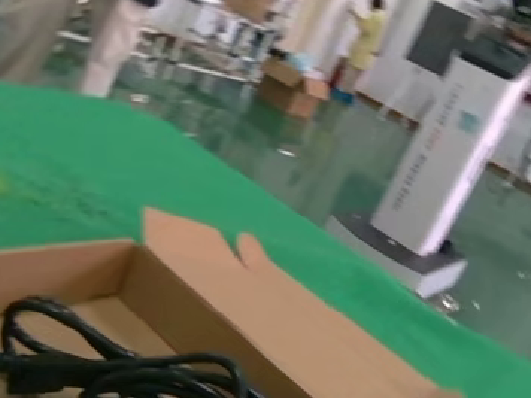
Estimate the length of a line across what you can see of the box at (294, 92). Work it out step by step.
Actual size ~ 58.5 cm
Endpoints: (264, 76), (319, 105)
Size in pixels = sqrt((319 - 264)**2 + (105 - 76)**2) = 62 px
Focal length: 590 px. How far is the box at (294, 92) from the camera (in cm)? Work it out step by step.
Distance from the camera = focal length * actual size / size in pixels = 590 * 58.5 / 62 = 556.7 cm
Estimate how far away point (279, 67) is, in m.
5.397
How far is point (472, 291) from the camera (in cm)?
320.5
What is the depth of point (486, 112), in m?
2.379
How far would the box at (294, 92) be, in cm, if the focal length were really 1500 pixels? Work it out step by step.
Distance from the camera = focal length * actual size / size in pixels = 1500 * 58.5 / 62 = 1415.3 cm
